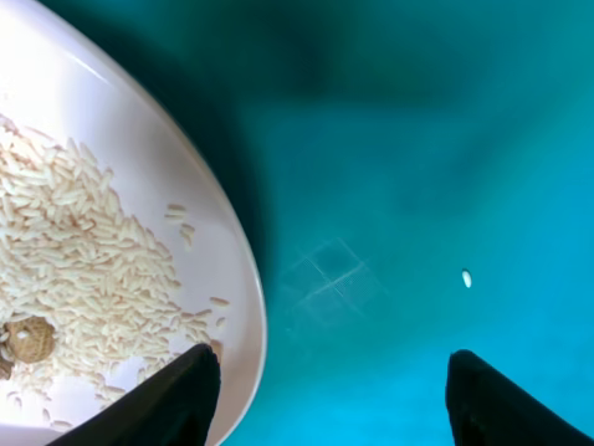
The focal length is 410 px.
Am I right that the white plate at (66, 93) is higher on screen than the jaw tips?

yes

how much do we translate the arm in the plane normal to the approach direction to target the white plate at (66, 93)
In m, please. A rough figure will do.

0.07 left, then 0.06 up

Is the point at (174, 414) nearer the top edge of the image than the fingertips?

no

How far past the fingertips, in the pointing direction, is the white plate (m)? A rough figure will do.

0.03

